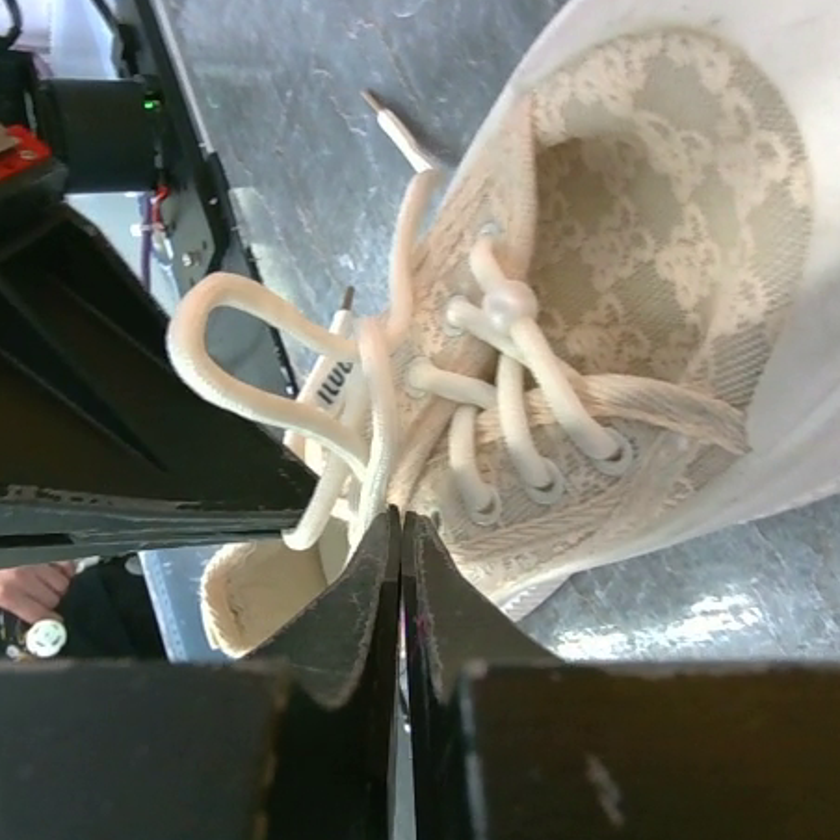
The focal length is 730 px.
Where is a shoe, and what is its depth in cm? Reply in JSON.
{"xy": [703, 290], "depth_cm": 11.9}
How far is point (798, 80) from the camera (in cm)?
8.3
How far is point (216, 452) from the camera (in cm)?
15.4
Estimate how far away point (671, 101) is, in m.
0.10
